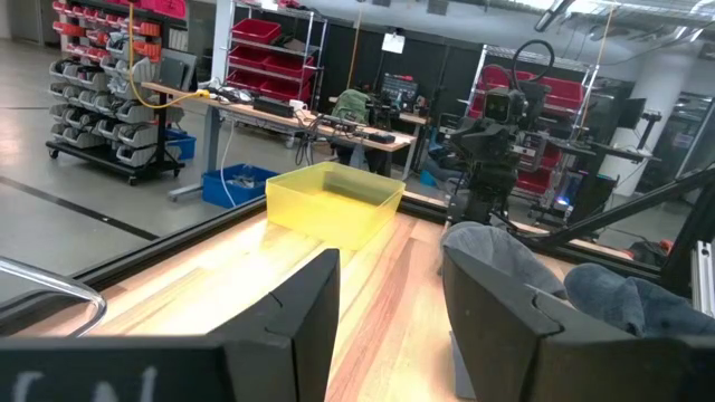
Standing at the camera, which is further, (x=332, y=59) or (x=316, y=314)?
(x=332, y=59)

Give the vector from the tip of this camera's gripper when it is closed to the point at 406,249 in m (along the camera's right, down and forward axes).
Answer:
(0.067, 0.057, 0.503)

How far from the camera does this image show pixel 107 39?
8.669 ft

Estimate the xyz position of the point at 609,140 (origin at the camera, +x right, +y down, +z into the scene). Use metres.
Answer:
(2.383, -0.616, 3.432)

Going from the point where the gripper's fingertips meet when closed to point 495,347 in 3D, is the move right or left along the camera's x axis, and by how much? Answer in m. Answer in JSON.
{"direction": "right", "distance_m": 0.017}

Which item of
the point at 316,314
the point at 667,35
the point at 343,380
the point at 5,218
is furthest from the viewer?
the point at 667,35

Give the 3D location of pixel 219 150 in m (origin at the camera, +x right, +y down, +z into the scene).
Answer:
(-1.390, -0.534, 3.555)

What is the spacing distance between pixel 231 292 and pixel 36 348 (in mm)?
399

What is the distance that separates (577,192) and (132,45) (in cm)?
400.2

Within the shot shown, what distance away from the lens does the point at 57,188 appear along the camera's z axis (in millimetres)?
2559

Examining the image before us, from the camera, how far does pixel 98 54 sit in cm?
277.9

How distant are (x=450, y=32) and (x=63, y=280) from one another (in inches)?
189.73

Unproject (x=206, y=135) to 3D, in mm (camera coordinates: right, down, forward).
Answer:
(-1285, -572, 2998)

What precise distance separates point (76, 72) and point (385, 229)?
3341mm

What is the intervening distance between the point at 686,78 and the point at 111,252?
5145 mm

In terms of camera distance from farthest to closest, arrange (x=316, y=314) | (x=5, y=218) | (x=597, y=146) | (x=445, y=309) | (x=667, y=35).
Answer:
(x=667, y=35), (x=597, y=146), (x=5, y=218), (x=445, y=309), (x=316, y=314)

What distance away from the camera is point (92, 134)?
3.023 meters

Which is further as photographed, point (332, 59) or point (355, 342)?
point (332, 59)

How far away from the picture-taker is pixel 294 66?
4230 mm

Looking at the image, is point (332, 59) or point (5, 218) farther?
point (332, 59)

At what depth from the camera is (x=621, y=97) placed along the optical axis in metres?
3.592

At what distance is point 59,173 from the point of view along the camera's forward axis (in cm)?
279.5

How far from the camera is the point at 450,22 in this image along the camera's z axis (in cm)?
433.8

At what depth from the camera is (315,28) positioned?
433.4cm

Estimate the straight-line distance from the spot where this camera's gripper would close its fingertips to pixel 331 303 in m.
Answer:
0.028

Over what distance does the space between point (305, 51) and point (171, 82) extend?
6.227 ft

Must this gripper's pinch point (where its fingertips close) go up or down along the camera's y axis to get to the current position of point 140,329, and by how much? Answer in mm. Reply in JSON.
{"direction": "down", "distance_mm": 95}
